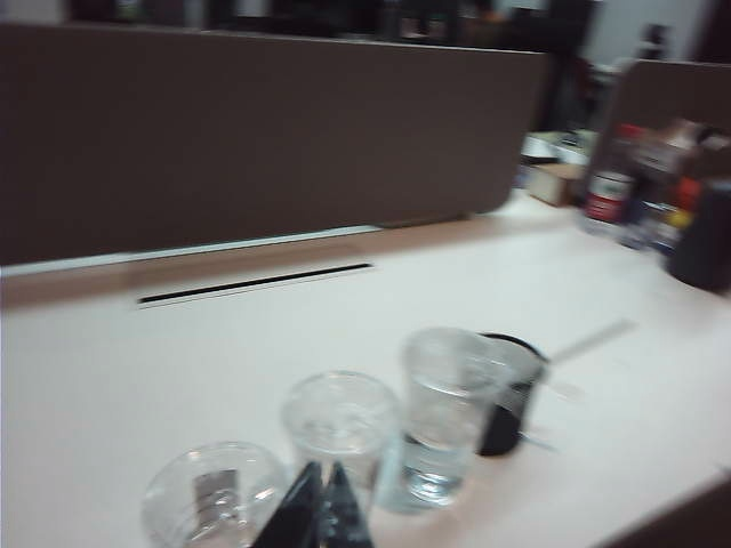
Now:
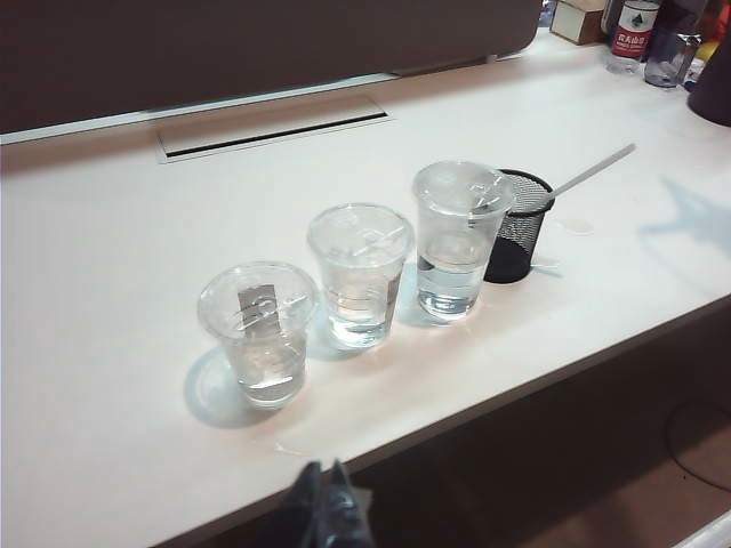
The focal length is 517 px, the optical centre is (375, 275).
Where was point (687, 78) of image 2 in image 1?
[654, 240]
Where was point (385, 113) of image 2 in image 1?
[367, 264]
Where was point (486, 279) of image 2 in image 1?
[476, 452]
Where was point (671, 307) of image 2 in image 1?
[678, 494]
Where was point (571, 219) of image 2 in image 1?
[563, 385]
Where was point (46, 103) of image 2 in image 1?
[22, 242]
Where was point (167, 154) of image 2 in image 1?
[141, 299]
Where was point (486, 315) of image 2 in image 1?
[476, 498]
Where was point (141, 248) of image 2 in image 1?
[94, 405]
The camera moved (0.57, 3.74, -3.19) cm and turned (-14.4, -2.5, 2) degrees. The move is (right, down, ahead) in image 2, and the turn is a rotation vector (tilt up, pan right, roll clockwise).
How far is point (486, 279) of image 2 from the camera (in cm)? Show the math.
In image 1: (476, 452)
Lens distortion: small
Without the rotation = (476, 452) rotated by (14.4, 2.5, -2) degrees = (498, 313)
Shift in y = 313 - 279 = 34 px
Pixels from centre = 313 - 275 = 38 px
Depth = (focal length * move down - pixels from centre * move ahead) / shift = (517 * 3.74 - 38 * (-3.19)) / 34 = (1933.58 - (-121.22)) / 34 = 2054.8 / 34 = 60.4 cm
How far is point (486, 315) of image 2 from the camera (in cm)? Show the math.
In image 1: (476, 498)
Lens distortion: small
Without the rotation = (476, 498) rotated by (14.4, 2.5, -2) degrees = (497, 354)
Shift in y = 354 - 315 = 39 px
Pixels from centre = 354 - 275 = 79 px
Depth = (focal length * move down - pixels from centre * move ahead) / shift = (517 * 3.74 - 79 * (-3.19)) / 39 = (1933.58 - (-252.01)) / 39 = 2185.59 / 39 = 56.0 cm
